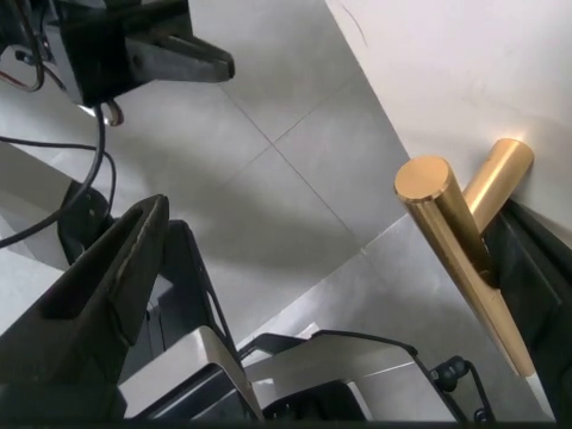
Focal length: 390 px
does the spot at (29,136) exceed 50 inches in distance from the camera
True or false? False.
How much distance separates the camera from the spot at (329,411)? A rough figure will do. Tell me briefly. Estimated at 26 inches.
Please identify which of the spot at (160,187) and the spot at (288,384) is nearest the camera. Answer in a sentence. I'd say the spot at (288,384).
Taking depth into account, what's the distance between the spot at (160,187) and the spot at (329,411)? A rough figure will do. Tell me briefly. Around 21 inches, point to point.
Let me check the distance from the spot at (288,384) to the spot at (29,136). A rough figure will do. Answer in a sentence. It comes to 25 inches.
